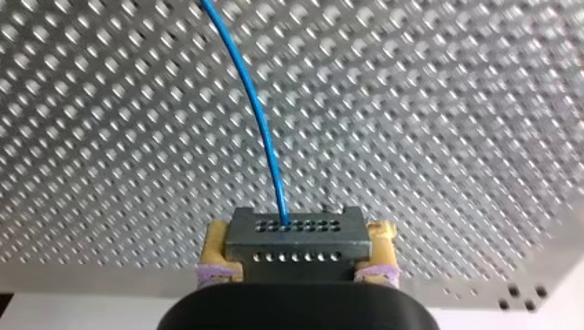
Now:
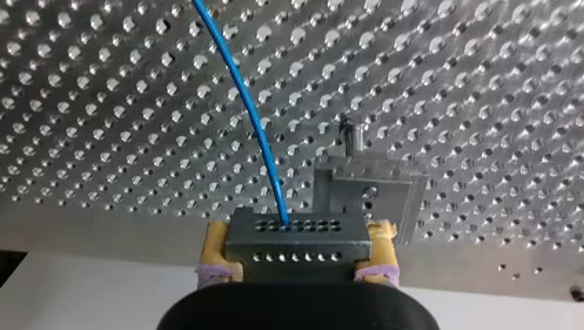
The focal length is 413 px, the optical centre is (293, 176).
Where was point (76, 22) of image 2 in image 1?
[121, 155]
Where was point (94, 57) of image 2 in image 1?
[134, 174]
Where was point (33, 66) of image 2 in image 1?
[85, 181]
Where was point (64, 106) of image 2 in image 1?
[108, 204]
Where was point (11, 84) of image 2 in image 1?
[66, 192]
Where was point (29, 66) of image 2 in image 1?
[82, 181]
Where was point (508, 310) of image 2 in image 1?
hidden
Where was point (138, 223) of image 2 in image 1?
[164, 276]
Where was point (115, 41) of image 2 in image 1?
[151, 165]
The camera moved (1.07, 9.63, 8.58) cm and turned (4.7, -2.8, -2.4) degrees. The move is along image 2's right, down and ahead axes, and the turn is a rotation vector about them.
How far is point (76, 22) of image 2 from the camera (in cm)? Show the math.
In image 1: (121, 155)
Lens distortion: small
Corrected for the turn = (121, 155) rotated by (-4.7, 2.8, 2.4) degrees = (145, 182)
Disparity in y = 182 - 22 = 160 px
Pixels from centre = 182 - 176 = 6 px
Depth = (focal length * move down - pixels from centre * move ahead) / disparity = (413 * 9.63 - 6 * 8.58) / 160 = (3977.19 - 51.48) / 160 = 3925.71 / 160 = 24.5 cm
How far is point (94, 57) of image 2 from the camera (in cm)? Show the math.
In image 1: (134, 174)
Lens distortion: small
Corrected for the turn = (134, 174) rotated by (-4.7, 2.8, 2.4) degrees = (156, 202)
Disparity in y = 202 - 57 = 145 px
Pixels from centre = 202 - 176 = 26 px
Depth = (focal length * move down - pixels from centre * move ahead) / disparity = (413 * 9.63 - 26 * 8.58) / 145 = (3977.19 - 223.08) / 145 = 3754.11 / 145 = 25.9 cm
